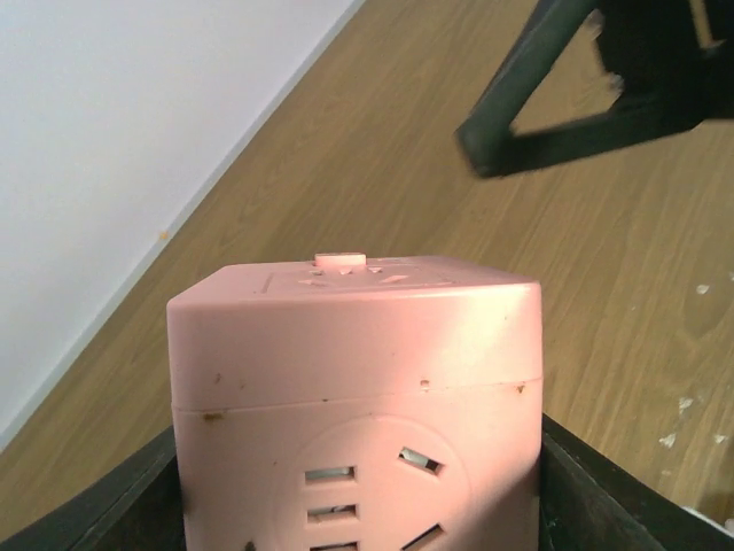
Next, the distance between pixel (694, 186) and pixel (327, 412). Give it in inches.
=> 14.8 inches
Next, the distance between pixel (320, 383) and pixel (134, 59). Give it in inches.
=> 16.5 inches
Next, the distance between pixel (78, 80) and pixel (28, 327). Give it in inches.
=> 8.5 inches
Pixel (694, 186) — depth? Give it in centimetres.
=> 33.3 centimetres
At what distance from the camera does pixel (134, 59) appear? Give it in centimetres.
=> 38.1 centimetres
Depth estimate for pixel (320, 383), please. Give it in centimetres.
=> 6.8 centimetres
